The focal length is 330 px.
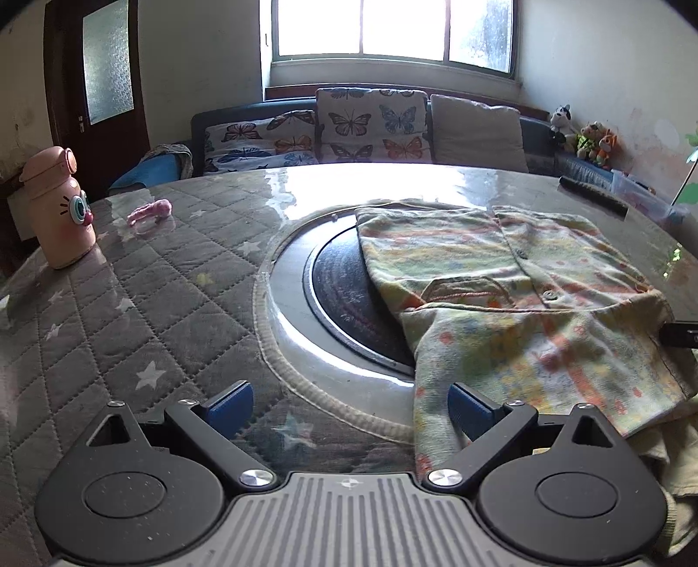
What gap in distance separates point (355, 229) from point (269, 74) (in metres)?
2.20

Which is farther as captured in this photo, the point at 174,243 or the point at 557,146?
the point at 557,146

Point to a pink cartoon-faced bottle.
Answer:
[59, 210]

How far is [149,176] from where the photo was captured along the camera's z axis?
3.573 ft

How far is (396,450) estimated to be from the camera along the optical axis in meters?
0.15

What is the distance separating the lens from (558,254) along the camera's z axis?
0.976 ft

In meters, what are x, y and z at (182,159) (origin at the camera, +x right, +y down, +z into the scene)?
(-0.850, -0.733, 1.337)

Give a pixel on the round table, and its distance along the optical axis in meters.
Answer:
[183,279], 0.261 meters

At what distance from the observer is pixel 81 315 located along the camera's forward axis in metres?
0.22

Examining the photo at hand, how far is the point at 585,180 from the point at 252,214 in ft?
6.46

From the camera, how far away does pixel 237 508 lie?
0.05m

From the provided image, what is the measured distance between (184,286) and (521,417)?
10.37 inches

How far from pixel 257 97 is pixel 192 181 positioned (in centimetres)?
148.5

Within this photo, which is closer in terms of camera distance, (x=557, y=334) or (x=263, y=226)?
(x=557, y=334)

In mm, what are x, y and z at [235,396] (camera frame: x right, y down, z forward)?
(-47, 37, 122)

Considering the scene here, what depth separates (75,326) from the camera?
8.24 inches

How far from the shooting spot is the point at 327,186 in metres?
0.43

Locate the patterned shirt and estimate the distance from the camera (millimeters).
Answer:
(502, 279), 256 millimeters

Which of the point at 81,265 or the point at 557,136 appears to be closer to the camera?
the point at 81,265

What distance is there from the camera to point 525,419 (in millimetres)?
82
